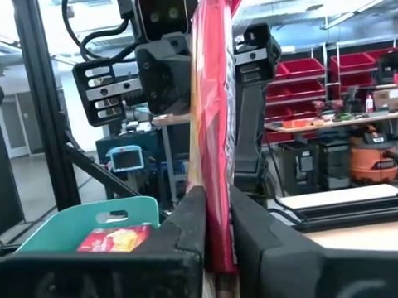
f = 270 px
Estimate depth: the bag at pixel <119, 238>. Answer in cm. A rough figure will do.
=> about 41 centimetres
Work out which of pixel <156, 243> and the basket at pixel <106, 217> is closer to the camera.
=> pixel <156, 243>
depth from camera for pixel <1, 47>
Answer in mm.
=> about 3684 millimetres
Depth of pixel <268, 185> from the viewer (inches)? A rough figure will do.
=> about 21 inches
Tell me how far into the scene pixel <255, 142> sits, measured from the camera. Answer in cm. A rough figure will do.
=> about 51 centimetres
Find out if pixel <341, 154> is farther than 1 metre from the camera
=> yep
